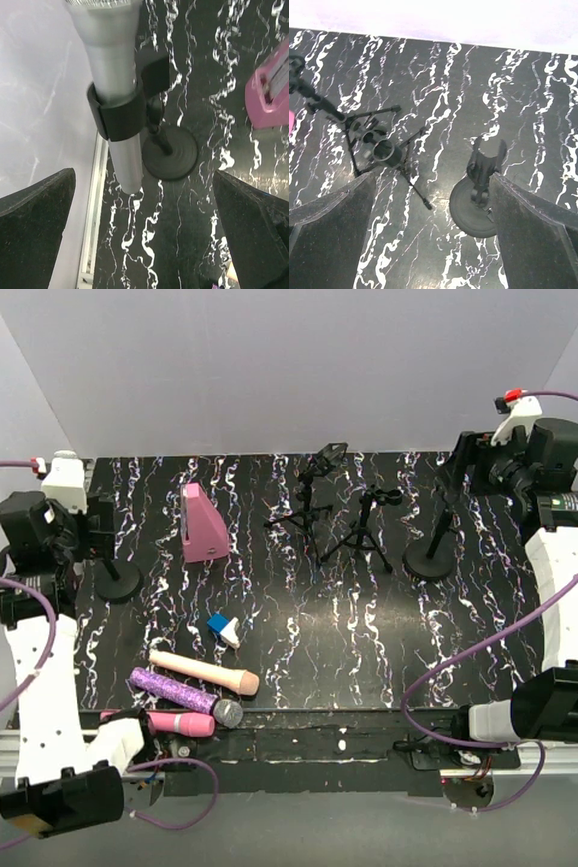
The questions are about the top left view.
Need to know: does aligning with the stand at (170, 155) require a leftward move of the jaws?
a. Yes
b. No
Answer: b.
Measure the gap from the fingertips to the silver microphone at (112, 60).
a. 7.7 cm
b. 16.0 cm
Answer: a.
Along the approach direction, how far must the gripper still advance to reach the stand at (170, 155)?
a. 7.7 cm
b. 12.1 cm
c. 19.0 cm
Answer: c.
